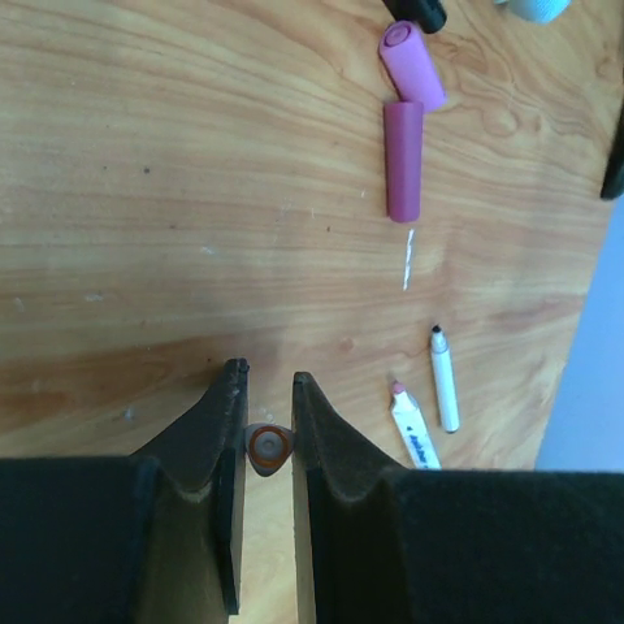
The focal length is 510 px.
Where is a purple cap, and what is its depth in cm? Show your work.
Location: (402, 48)
Edges: (390, 77), (431, 60)
Size in pixels = √((431 − 390)² + (77 − 60)²) = 44 px
Actual size ≈ 1.3 cm
Distance from the camera = focal length × actual size ÷ size in pixels = 510 × 1.3 ÷ 44 = 15.1 cm
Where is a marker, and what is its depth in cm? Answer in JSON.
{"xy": [442, 367], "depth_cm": 25.4}
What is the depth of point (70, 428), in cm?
11.7
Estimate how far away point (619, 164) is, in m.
0.40
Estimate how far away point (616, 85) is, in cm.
36.7
